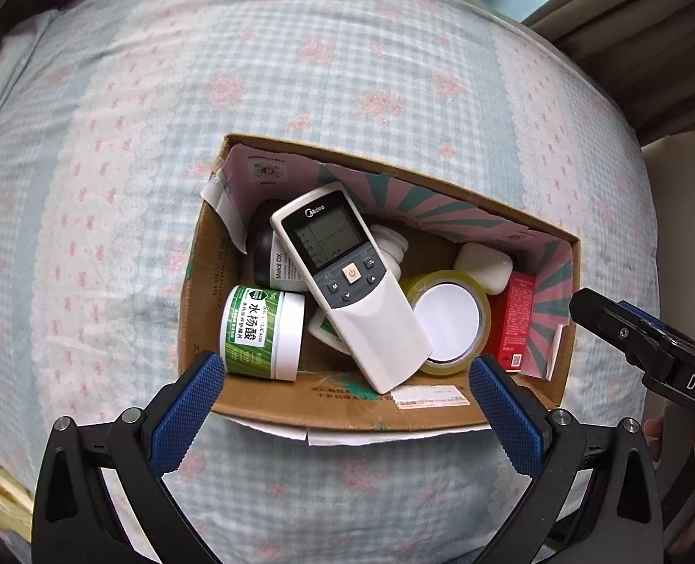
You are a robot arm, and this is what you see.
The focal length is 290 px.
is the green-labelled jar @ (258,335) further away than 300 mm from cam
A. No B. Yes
A.
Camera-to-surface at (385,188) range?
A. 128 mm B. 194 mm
B.
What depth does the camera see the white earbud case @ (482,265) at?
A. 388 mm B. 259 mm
B.
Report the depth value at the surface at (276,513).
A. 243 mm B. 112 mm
A.
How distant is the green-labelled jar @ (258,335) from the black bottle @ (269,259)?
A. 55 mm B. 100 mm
A.
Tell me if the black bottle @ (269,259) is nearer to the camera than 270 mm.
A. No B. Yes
B.
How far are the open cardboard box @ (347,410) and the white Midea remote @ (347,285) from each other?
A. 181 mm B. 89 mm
B.
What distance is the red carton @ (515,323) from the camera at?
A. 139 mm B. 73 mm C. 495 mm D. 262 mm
D.
